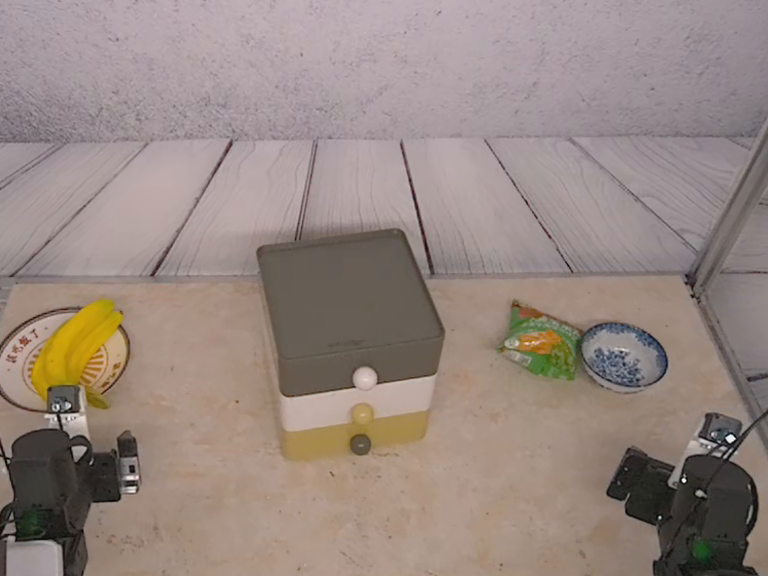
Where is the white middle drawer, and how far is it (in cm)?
(394, 398), 94.5 cm
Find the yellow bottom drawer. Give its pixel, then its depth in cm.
(362, 438), 99.8 cm
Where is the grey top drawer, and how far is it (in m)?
(347, 311), 0.911 m
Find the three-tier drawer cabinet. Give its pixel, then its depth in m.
(353, 323), 0.896 m
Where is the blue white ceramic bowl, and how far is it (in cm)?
(614, 354), 111.7 cm
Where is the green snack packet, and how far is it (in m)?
(541, 343), 1.083 m
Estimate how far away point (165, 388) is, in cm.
110.4
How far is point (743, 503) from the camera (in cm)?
68.7
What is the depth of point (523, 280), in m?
1.253
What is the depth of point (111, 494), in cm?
87.5
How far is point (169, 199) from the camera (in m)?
1.159
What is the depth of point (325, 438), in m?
0.992
